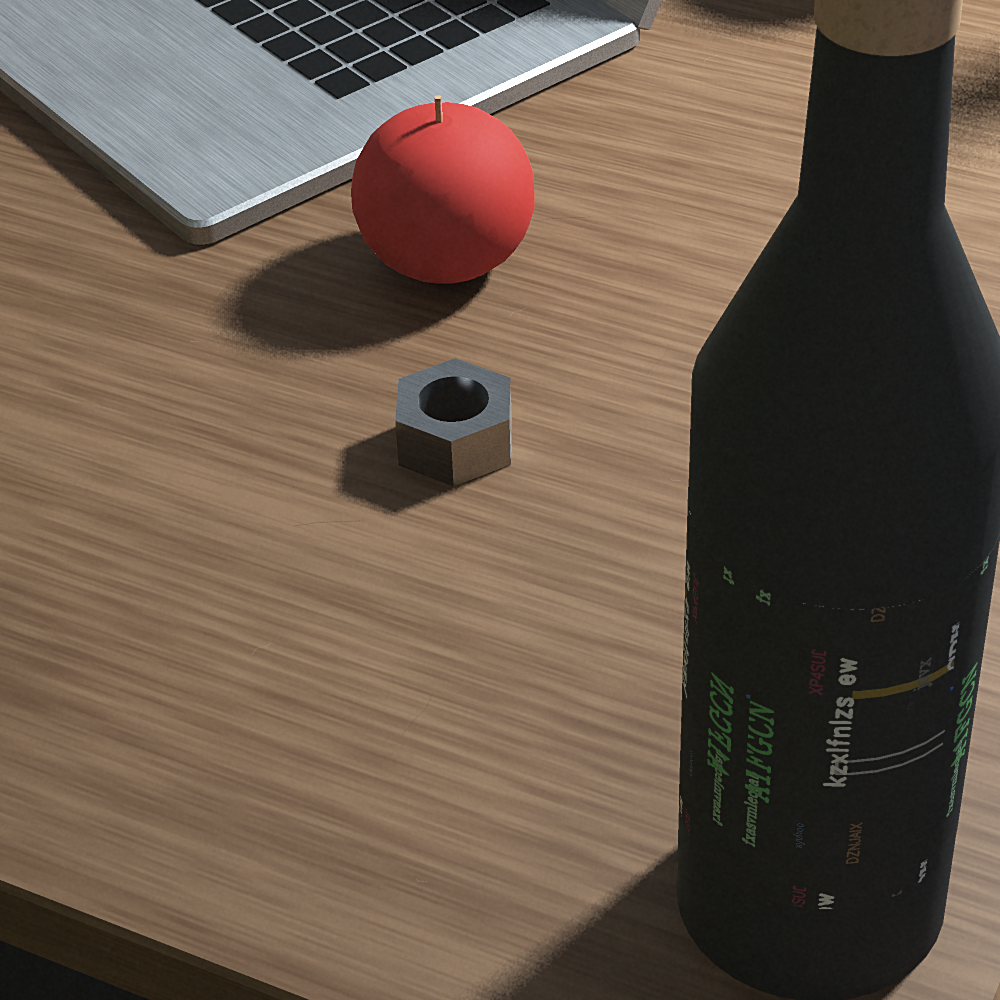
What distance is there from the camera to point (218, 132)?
0.971 m

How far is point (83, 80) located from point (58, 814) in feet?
1.270

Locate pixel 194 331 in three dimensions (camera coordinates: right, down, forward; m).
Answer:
(-0.112, -0.062, 0.895)

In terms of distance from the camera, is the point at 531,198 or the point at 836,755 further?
the point at 531,198

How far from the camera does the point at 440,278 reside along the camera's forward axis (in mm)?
892

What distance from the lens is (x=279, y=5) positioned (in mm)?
1042

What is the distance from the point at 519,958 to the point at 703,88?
449mm

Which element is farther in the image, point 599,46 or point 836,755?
point 599,46

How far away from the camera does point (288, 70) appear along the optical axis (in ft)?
3.291

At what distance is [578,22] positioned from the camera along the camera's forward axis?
1024mm

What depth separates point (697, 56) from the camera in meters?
1.024

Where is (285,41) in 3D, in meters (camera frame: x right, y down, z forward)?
(-0.089, -0.191, 1.018)

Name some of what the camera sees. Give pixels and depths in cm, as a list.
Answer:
- nut (454, 422): 82.0 cm

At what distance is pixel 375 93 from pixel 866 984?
0.465 m

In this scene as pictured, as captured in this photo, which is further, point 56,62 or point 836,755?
point 56,62

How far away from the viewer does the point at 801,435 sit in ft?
1.774

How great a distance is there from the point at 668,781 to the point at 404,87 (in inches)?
14.80

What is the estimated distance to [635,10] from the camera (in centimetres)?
102.4
